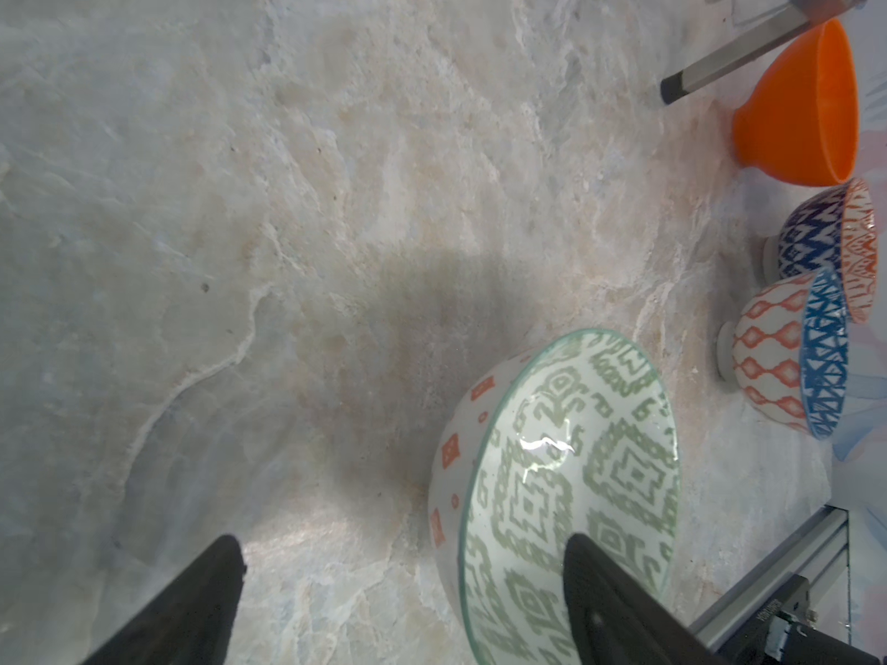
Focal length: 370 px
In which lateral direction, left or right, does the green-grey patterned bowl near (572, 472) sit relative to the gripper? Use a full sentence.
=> Relative to the end effector, the green-grey patterned bowl near (572, 472) falls on the right.
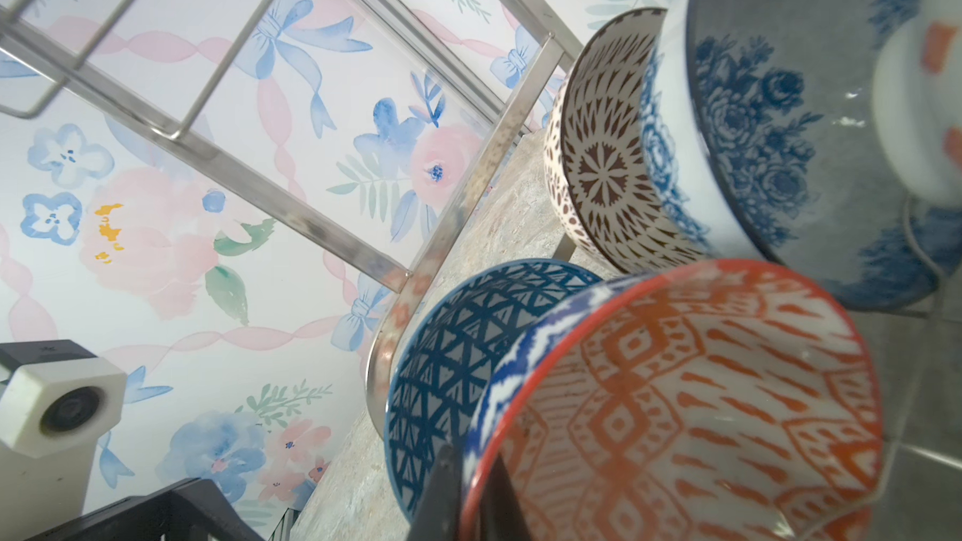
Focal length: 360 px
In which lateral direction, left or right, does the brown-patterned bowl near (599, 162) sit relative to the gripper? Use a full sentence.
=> Relative to the end effector, the brown-patterned bowl near (599, 162) falls on the right.
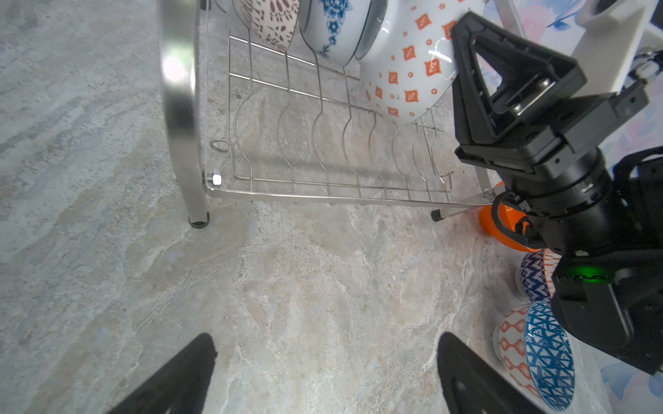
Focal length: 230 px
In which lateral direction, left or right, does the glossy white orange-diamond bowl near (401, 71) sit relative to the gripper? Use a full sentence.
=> Relative to the end effector, the glossy white orange-diamond bowl near (401, 71) falls on the right.
